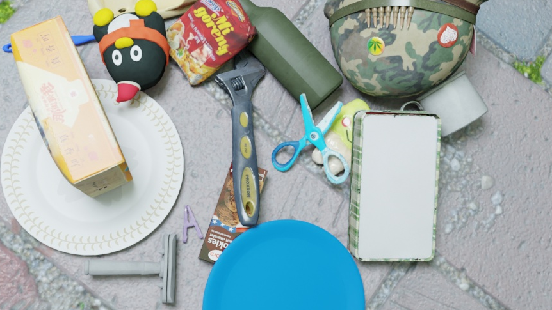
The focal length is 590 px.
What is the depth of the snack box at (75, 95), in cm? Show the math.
Opposite edges: (32, 25), (104, 193)
Real span ≈ 22.8 cm
Span in the image = √((104 - 32)² + (193 - 25)²) = 183 px
Depth = focal length · real span / span in the image = 590 · 22.8 / 183 = 73.5 cm
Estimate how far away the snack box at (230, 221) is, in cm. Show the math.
Opposite edges: (232, 164), (199, 258)
Real span ≈ 13.5 cm
Span in the image = √((232 - 199)² + (258 - 164)²) = 100 px
Depth = focal length · real span / span in the image = 590 · 13.5 / 100 = 79.7 cm
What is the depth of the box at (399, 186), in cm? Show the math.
Opposite edges: (400, 110), (392, 262)
Real span ≈ 20.9 cm
Span in the image = √((400 - 392)² + (262 - 110)²) = 152 px
Depth = focal length · real span / span in the image = 590 · 20.9 / 152 = 81.1 cm
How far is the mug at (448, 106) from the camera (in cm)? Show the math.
Opposite edges: (419, 108), (466, 75)
Real span ≈ 8.2 cm
Span in the image = √((466 - 419)² + (108 - 75)²) = 57 px
Depth = focal length · real span / span in the image = 590 · 8.2 / 57 = 84.9 cm
